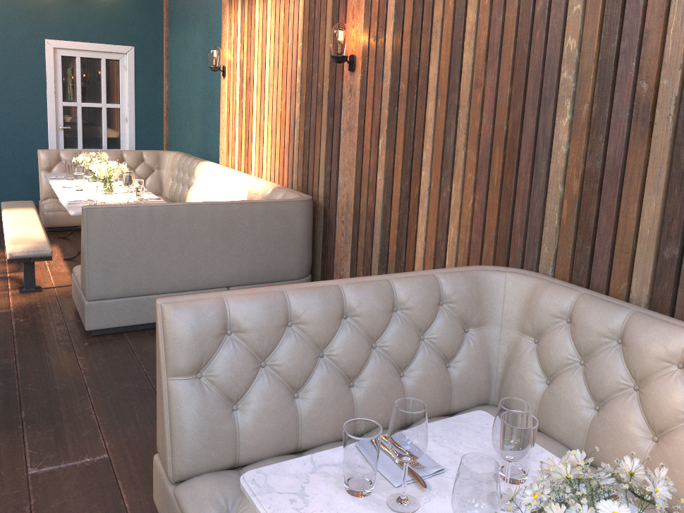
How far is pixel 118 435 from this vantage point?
9.65 feet

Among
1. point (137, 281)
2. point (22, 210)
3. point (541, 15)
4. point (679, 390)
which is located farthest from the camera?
point (22, 210)

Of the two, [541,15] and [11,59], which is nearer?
[541,15]

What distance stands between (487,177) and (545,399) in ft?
3.85

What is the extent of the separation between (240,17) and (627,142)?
15.0ft

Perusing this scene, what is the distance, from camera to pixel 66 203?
4967 millimetres

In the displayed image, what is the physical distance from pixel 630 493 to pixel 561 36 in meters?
1.85

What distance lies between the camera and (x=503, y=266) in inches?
124

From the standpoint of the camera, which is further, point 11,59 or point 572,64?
point 11,59

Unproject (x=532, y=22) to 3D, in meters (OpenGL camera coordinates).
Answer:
(0.89, 1.09, -2.86)

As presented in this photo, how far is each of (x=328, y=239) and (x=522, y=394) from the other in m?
2.41

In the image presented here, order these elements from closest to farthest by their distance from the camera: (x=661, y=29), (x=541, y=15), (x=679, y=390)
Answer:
(x=679, y=390) → (x=661, y=29) → (x=541, y=15)

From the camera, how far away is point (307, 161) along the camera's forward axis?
4.98m

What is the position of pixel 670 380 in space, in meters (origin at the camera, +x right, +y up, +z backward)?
(1.12, -0.42, -2.16)

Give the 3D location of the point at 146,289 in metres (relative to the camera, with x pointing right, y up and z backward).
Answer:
(-1.30, -0.22, -4.14)

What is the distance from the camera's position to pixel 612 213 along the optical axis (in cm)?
257

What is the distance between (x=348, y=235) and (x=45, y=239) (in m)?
2.42

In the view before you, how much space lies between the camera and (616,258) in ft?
8.44

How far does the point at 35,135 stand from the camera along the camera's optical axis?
826cm

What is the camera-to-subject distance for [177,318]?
2.14 metres

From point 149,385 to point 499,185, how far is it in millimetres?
2148

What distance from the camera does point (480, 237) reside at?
10.7ft
